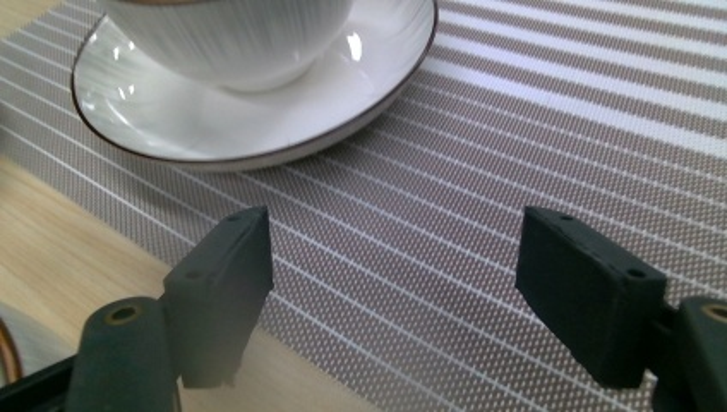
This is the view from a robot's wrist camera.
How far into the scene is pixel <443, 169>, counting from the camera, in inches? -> 6.5 inches
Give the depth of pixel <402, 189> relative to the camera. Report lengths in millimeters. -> 163 millimeters
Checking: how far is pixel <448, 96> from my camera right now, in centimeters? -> 18.9 centimeters
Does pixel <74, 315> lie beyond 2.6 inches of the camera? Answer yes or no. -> yes
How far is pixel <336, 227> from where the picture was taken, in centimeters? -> 15.6 centimeters
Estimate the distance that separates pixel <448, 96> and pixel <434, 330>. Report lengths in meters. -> 0.117 meters
